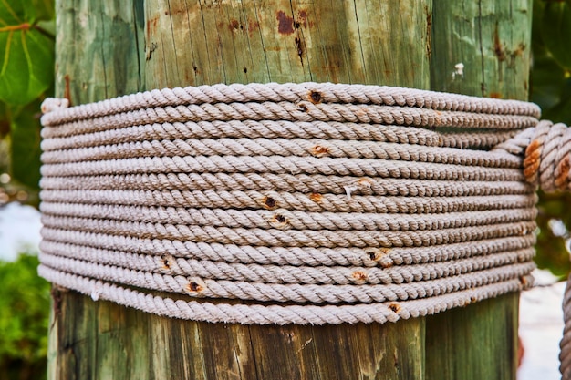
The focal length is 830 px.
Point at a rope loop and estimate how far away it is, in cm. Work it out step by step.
Position in the image: (295, 200)
Edge pixels: (43, 203), (565, 185)
Span in the image = √((565 - 43)² + (203 - 185)²) = 522 px
Physical span ≈ 58.0 cm
Distance = focal length · physical span / span in the image = 830 · 58.0 / 522 = 92.2 cm
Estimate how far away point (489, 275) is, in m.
1.021
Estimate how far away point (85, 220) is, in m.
1.014
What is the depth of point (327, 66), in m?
0.921
